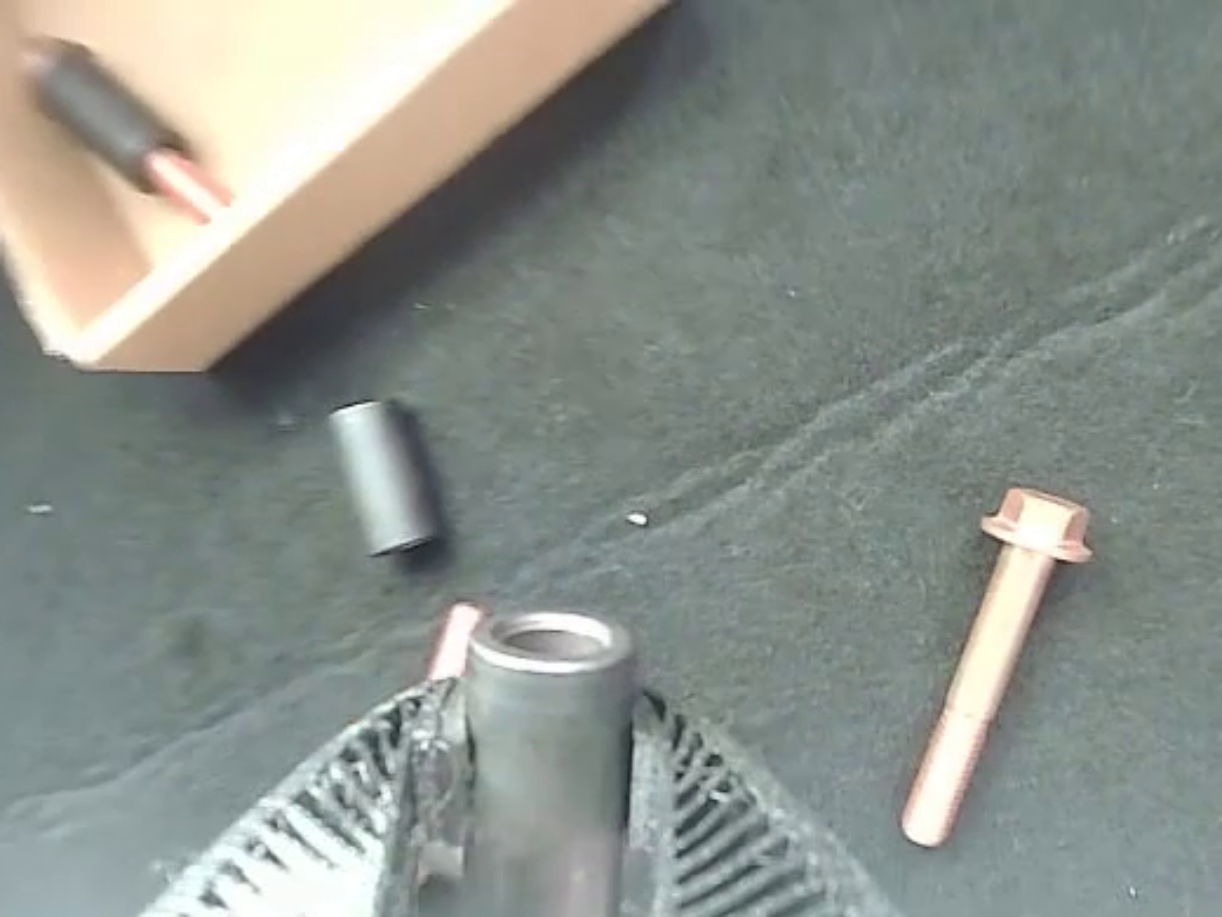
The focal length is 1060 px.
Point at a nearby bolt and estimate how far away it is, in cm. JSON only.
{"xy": [992, 661], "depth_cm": 21.4}
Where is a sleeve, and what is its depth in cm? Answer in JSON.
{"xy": [551, 812], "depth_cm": 11.9}
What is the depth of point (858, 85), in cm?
22.2
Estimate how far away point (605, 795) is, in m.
0.121
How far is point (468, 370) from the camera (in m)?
0.258
